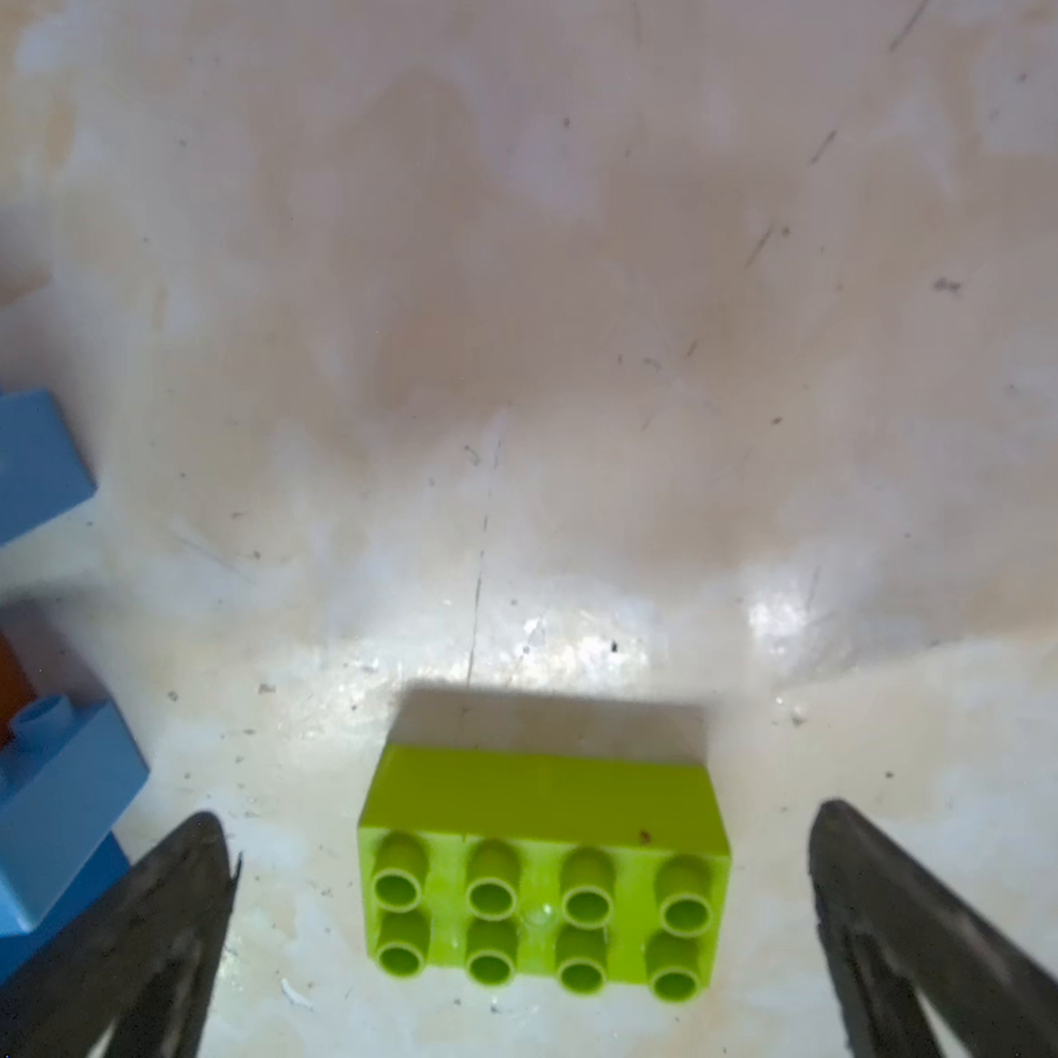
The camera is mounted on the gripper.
Q1. In this picture, how far from the camera is the single lime brick?
A1. 107 millimeters

Q2. What's the biggest dimension of the single lime brick?
A2. 64 millimeters

